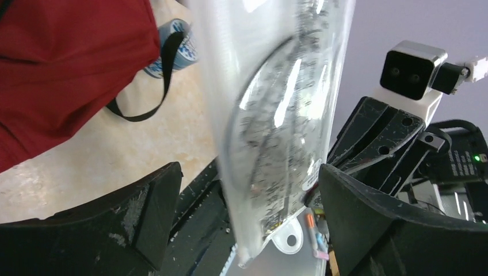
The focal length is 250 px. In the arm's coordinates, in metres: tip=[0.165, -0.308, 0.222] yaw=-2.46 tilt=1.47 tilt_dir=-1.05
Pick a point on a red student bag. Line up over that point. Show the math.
Red student bag: pixel (69, 64)
Going straight down, the gripper lands at: (248, 170)
Gap right in the picture ~ -0.072 m
Gap up in the picture ~ 0.091 m
Picture right, in the arm's axes = (cos(yaw), sin(yaw)) = (cos(-2.46), sin(-2.46)) = (-0.777, -0.630)
Picture up, in the arm's axes = (-sin(yaw), cos(yaw)) = (0.630, -0.777)
Move = gap right * picture right + gap up * picture up = -0.072 * (-0.777, -0.630) + 0.091 * (0.630, -0.777) = (0.113, -0.025) m
Goal = tip + move = (0.165, -0.308) + (0.113, -0.025) = (0.278, -0.333) m
Distance to move = sqrt(0.113**2 + (-0.025)**2) = 0.116 m
Lined up already (within 0.02 m)? 0.116 >= 0.02, so no
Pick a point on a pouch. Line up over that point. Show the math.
Pouch: pixel (277, 115)
Going straight down, the gripper lands at: (248, 170)
Gap right in the picture ~ -0.029 m (measured parallel to the ground, though from here the point appears right of the landing spot)
Gap up in the picture ~ 0.011 m
Picture right, in the arm's axes = (cos(yaw), sin(yaw)) = (cos(-2.46), sin(-2.46)) = (-0.777, -0.630)
Picture up, in the arm's axes = (-sin(yaw), cos(yaw)) = (0.630, -0.777)
Move = gap right * picture right + gap up * picture up = -0.029 * (-0.777, -0.630) + 0.011 * (0.630, -0.777) = (0.029, 0.010) m
Goal = tip + move = (0.165, -0.308) + (0.029, 0.010) = (0.194, -0.298) m
Distance to move = sqrt(0.029**2 + 0.010**2) = 0.031 m
Lined up already (within 0.02 m)? 0.031 >= 0.02, so no
